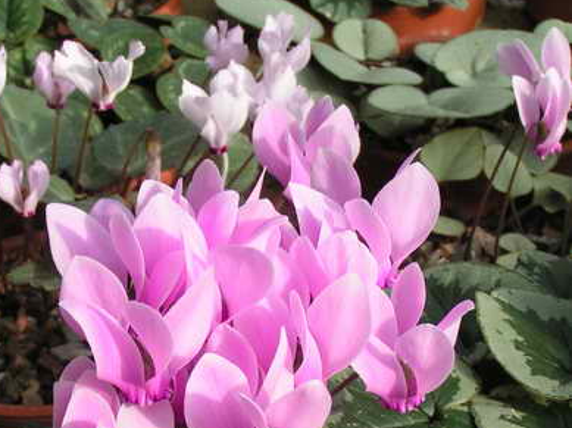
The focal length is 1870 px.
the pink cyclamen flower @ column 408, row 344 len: 3.8 cm
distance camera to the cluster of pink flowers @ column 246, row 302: 47.3 cm
